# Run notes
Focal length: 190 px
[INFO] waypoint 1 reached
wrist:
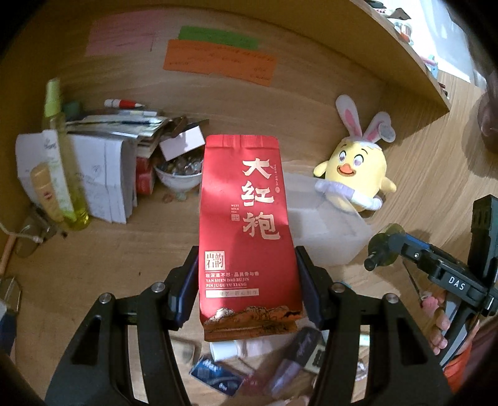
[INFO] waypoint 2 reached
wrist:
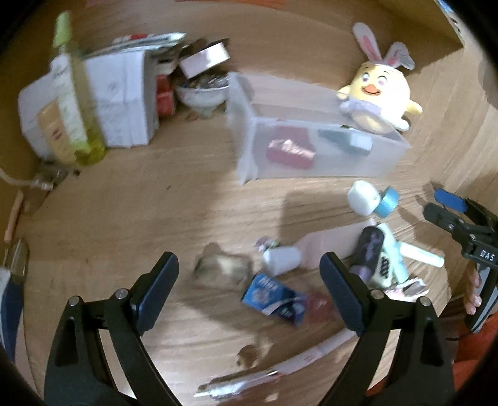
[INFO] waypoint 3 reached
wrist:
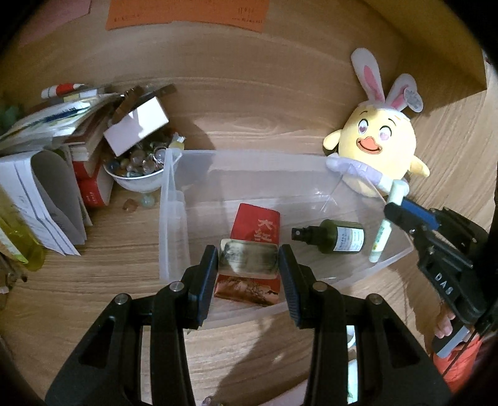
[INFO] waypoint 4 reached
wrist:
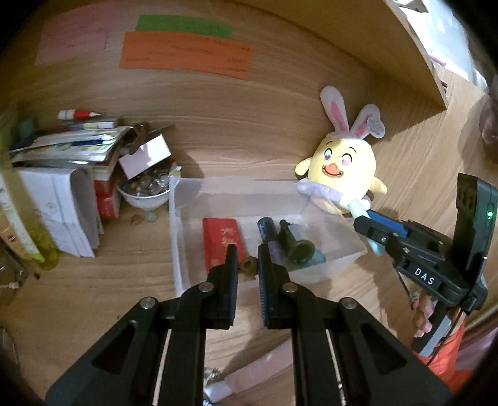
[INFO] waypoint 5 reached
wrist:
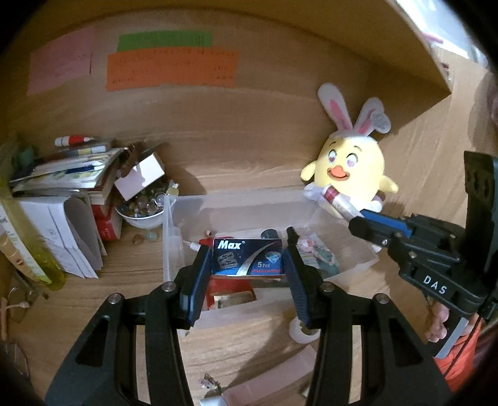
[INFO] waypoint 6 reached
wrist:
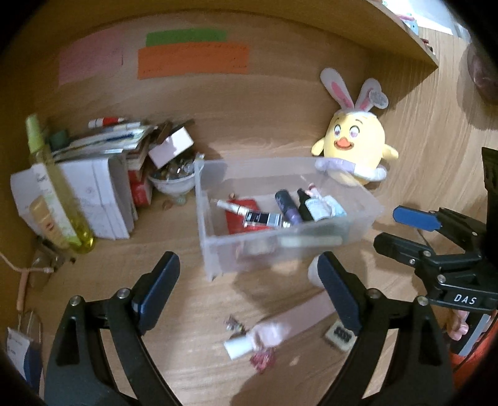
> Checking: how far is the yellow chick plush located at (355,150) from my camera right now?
approx. 0.337 m
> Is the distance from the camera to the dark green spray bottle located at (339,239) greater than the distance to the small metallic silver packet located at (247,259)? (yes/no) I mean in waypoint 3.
yes
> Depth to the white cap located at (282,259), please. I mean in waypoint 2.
approx. 0.134 m
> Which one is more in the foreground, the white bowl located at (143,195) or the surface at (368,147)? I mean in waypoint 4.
the white bowl located at (143,195)
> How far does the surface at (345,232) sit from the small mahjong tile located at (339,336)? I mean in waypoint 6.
approx. 0.141 m
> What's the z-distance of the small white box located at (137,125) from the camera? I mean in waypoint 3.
approx. 0.167 m
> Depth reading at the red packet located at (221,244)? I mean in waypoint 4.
approx. 0.260 m
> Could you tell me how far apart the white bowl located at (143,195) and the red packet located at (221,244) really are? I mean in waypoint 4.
approx. 0.130 m
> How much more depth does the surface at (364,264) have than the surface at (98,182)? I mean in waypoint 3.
approx. 0.057 m
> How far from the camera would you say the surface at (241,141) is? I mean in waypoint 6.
approx. 0.399 m
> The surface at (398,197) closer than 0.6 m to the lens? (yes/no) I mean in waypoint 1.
yes
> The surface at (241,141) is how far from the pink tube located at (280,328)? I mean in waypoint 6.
approx. 0.354 m
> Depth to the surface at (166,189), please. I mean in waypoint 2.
approx. 0.187 m
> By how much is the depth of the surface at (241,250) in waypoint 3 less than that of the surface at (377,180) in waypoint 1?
0.225 m
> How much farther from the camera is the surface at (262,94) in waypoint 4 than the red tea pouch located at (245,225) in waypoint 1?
0.200 m
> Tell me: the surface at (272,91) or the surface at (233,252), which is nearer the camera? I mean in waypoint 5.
the surface at (233,252)
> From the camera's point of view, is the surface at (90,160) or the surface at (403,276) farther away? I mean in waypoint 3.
the surface at (403,276)
